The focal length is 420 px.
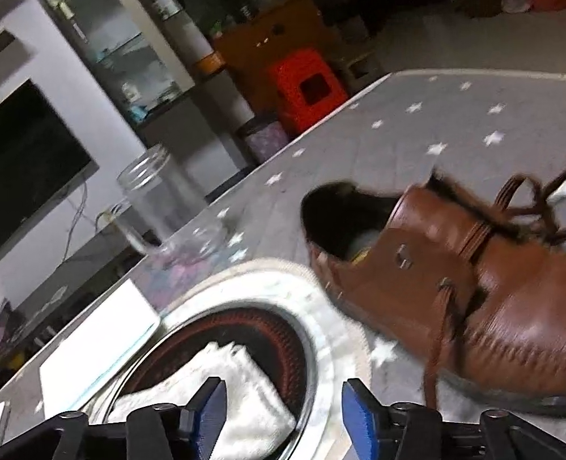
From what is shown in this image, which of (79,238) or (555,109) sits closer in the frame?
(555,109)

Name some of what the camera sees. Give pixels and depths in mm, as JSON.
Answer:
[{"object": "folded white cloth", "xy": [252, 425], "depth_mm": 251}, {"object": "brown leather shoe", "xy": [484, 299], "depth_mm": 187}, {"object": "table", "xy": [532, 140], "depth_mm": 360}]

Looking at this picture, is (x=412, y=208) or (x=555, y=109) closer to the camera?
(x=412, y=208)

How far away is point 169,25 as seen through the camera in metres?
2.026

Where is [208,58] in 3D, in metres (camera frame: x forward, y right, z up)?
(2.166, -0.402, 0.947)

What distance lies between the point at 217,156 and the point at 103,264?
0.908 metres

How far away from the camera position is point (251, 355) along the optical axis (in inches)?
12.92

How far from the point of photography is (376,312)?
0.784 feet

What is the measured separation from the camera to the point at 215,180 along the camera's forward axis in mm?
2389

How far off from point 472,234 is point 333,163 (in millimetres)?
332

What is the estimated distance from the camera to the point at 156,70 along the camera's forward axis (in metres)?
1.848

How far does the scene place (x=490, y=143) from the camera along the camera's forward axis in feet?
1.282

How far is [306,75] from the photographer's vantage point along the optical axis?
2277 mm

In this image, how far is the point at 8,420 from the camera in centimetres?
45.0

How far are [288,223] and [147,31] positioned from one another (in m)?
1.661

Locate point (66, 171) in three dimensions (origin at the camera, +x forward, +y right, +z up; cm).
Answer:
(203.6, -114.5, 34.4)

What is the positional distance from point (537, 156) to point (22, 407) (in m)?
0.669

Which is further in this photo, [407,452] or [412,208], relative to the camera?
[412,208]
